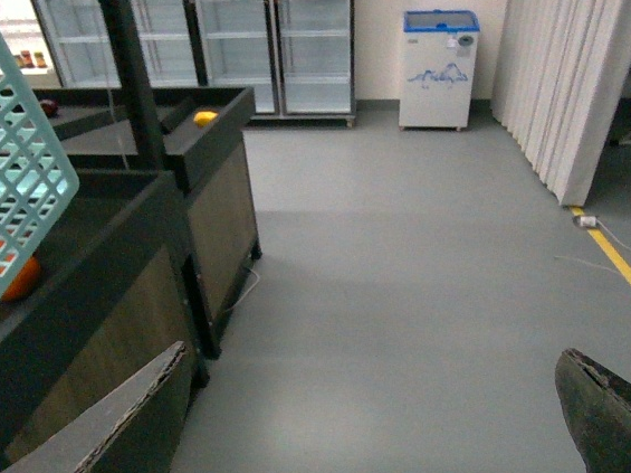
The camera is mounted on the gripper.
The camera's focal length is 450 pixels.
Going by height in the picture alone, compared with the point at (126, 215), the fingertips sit lower.
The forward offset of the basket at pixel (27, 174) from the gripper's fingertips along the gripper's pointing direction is 313 millimetres.
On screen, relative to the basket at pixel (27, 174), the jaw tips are lower.
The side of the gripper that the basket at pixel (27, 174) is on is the left.
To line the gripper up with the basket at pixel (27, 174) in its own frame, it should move 293 millimetres to the left and 64 millimetres down.
